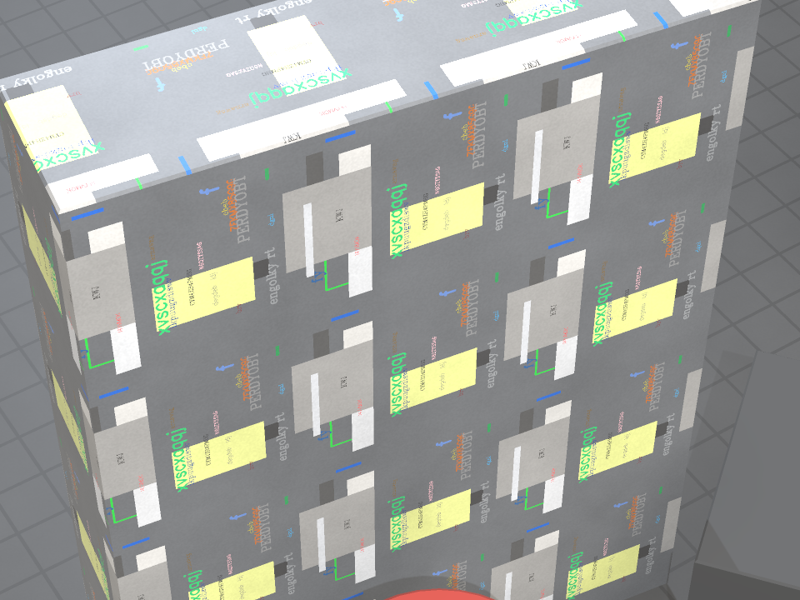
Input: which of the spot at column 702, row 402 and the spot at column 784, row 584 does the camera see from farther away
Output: The spot at column 702, row 402
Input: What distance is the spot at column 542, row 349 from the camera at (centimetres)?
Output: Roughly 67.4 centimetres
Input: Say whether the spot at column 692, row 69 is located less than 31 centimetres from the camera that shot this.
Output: No
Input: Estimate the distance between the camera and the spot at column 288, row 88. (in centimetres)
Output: Roughly 57.7 centimetres
